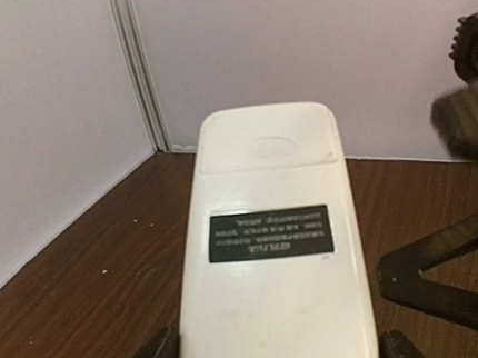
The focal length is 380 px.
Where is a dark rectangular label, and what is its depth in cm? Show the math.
Position in the image: (297, 230)
Endpoints: (209, 240), (330, 228)
Apparent size = sqrt((330 - 209)**2 + (240 - 228)**2) = 122 px
Physical size ~ 3.6 cm
Distance from the camera = focal length * physical size / apparent size = 380 * 3.6 / 122 = 11.2 cm
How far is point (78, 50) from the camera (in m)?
0.61
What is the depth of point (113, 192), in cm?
64.3
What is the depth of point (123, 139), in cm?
72.9
